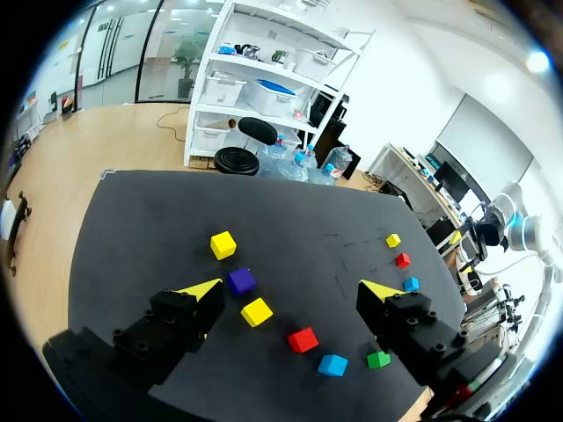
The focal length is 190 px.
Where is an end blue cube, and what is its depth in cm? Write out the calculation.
Pixel: (241, 280)
Opposite edges: (236, 271), (247, 292)
Span in pixels = sqrt((247 - 236)**2 + (292 - 271)**2) = 24 px
True span ~ 3.3 cm
Depth = focal length * true span / span in pixels = 190 * 3.3 / 24 = 26.1 cm
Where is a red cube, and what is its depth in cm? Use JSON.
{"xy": [302, 340], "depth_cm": 21.4}
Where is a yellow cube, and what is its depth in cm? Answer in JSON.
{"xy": [257, 311], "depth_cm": 22.2}
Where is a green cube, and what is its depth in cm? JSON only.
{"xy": [378, 360], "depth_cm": 22.0}
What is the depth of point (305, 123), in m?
1.582
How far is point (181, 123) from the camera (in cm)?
191.4
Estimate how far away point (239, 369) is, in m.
0.176
